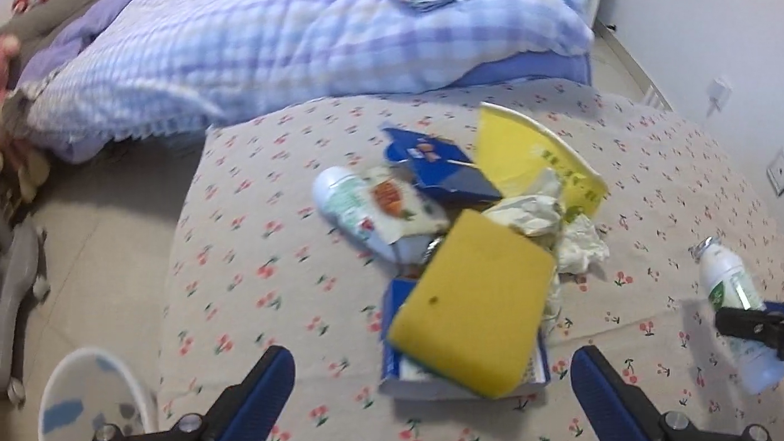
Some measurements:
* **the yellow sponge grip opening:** 58 mm
